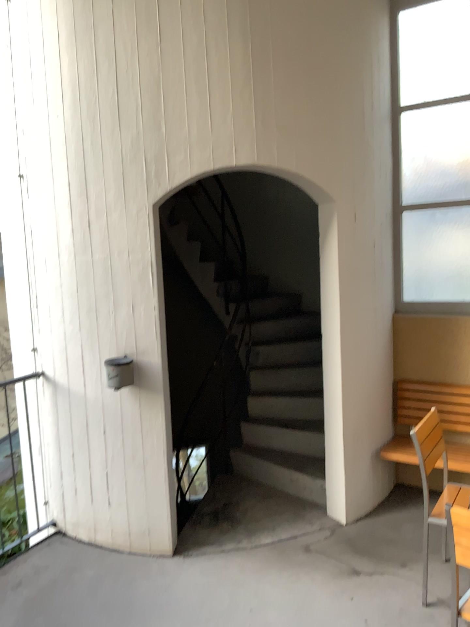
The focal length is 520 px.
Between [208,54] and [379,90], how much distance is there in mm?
1435

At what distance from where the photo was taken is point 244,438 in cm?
420

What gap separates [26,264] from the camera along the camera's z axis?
333cm

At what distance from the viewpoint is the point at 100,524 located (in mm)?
3129

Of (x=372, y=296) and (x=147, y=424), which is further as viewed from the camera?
(x=372, y=296)

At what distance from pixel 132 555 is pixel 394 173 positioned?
306 centimetres

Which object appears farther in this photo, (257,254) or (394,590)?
(257,254)

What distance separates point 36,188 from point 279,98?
1528 millimetres

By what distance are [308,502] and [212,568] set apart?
3.15ft

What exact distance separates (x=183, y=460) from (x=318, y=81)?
7.90 ft

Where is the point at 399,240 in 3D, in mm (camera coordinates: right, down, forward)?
(1199, -483, 3803)

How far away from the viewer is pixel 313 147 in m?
2.98

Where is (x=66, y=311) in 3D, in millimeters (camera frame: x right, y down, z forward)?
(-990, 26, 3088)

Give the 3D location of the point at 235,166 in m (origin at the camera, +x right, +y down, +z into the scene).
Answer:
(0.01, -0.76, 2.84)

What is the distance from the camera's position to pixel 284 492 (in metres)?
3.73

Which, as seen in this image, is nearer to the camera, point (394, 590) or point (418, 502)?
point (394, 590)

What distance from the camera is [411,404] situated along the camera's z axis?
3699mm

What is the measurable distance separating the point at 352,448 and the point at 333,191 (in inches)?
62.4

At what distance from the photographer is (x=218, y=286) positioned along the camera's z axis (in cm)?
461

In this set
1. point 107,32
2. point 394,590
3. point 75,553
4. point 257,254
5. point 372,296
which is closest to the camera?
point 394,590

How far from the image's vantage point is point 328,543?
3037 mm

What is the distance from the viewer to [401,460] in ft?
10.5

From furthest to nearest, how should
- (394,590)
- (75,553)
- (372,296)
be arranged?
(372,296) > (75,553) > (394,590)
